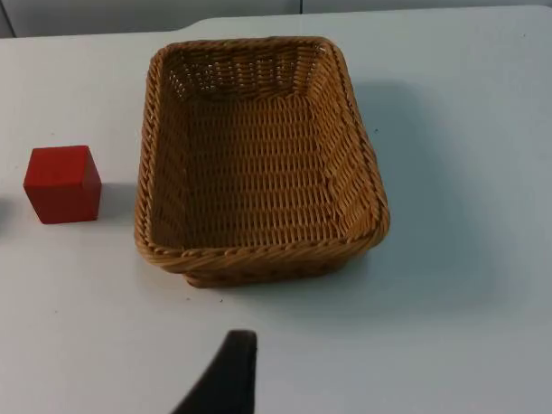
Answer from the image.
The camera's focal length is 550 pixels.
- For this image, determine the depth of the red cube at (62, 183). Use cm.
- around 47.4 centimeters
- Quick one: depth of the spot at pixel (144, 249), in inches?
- around 16.0 inches
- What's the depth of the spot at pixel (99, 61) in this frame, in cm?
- around 68.7 centimeters
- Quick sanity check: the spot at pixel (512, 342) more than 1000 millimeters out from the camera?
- nope
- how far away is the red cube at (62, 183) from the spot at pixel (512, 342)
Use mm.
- around 389 millimeters
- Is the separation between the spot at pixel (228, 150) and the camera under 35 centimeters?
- nope
